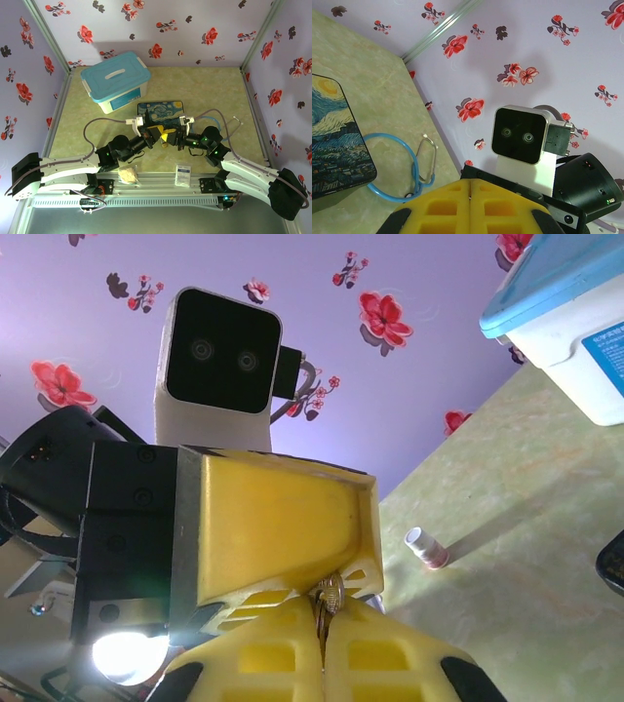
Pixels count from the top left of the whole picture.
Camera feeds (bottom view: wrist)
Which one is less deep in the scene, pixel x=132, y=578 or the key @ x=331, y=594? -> the key @ x=331, y=594
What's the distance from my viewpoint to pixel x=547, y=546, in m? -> ~0.360 metres
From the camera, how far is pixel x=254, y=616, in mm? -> ~97 millimetres
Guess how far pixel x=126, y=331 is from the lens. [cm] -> ~66.8 centimetres
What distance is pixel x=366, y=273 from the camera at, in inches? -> ~26.4 inches
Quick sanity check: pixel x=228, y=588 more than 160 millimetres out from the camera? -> no
